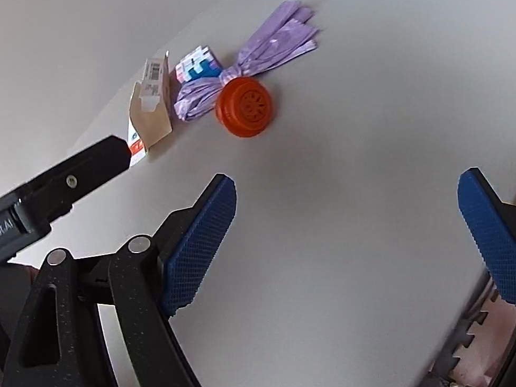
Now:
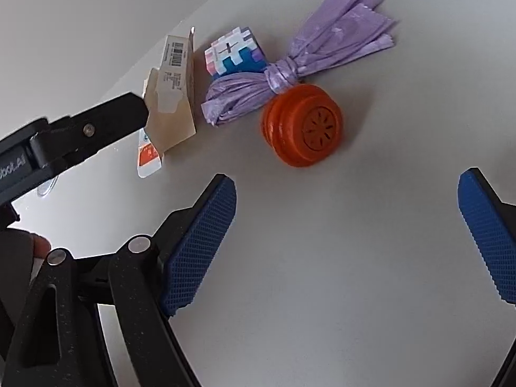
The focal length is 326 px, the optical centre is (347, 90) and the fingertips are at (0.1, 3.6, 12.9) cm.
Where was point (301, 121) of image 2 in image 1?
[239, 101]
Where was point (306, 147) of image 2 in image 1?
[245, 119]
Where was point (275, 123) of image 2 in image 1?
[222, 106]
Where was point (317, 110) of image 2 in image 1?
[250, 92]
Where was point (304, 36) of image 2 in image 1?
[248, 47]
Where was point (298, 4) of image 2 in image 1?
[248, 26]
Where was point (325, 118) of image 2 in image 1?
[257, 99]
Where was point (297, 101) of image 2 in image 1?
[236, 87]
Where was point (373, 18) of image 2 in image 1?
[302, 29]
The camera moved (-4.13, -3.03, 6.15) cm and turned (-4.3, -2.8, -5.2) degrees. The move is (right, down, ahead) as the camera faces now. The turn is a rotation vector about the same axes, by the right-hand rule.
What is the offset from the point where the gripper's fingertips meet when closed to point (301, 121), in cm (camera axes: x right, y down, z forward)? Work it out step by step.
Same point in image 1: (239, 101)
Lens distortion: small
Corrected for the turn = (239, 101) rotated by (4.3, 2.8, 5.2) degrees = (257, 68)
Parallax in y = 68 - 121 = -53 px
Pixels from centre = 68 - 90 = -22 px
Depth = (focal length × move down - pixels from centre × move ahead) / parallax = (326 × (-3.03) - (-22) × 6.15) / (-53) = (-987.78 - (-135.3)) / (-53) = -852.48 / (-53) = 16.1 cm
Right of the camera = (x - centre x) × depth / focal length = (301 - 347) × 16.1 / 326 = -2.3 cm
Down from the camera = (y - centre y) × depth / focal length = (121 - 90) × 16.1 / 326 = 1.5 cm
Offset = (right, down, depth) - fingertips = (-2.3, 1.5, 16.1) - (0.1, 3.6, 12.9) = (-2.4, -2.1, 3.2) cm
Would closing now pinch that exact spot? no
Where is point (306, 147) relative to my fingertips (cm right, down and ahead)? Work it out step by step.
Same point in image 1: (245, 119)
Lens distortion: small
Corrected for the turn = (245, 119) rotated by (4.3, 2.8, 5.2) degrees = (261, 86)
Parallax in y = 86 - 147 = -61 px
Pixels from centre = 86 - 90 = -4 px
Depth = (focal length × move down - pixels from centre × move ahead) / parallax = (326 × (-3.03) - (-4) × 6.15) / (-61) = (-987.78 - (-24.6)) / (-61) = -963.18 / (-61) = 15.8 cm
Right of the camera = (x - centre x) × depth / focal length = (306 - 347) × 15.8 / 326 = -2.0 cm
Down from the camera = (y - centre y) × depth / focal length = (147 - 90) × 15.8 / 326 = 2.8 cm
Offset = (right, down, depth) - fingertips = (-2.0, 2.8, 15.8) - (0.1, 3.6, 12.9) = (-2.1, -0.8, 2.9) cm
Would closing now pinch that exact spot? no
